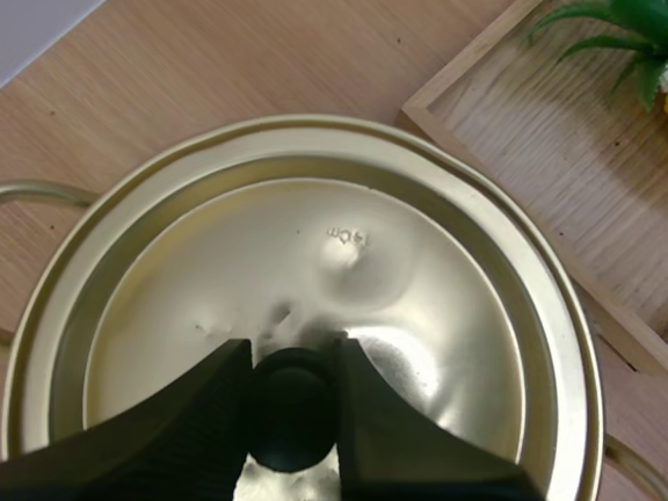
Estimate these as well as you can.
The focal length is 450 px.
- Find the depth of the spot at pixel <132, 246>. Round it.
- Approximately 6 in
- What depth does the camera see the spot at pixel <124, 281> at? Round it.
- Approximately 6 in
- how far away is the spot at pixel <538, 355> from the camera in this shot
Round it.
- Approximately 5 in
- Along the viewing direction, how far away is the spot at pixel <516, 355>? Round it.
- Approximately 5 in
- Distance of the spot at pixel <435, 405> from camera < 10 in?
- Yes
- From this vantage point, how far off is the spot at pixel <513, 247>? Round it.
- Approximately 5 in
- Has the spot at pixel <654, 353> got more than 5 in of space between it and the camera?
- Yes
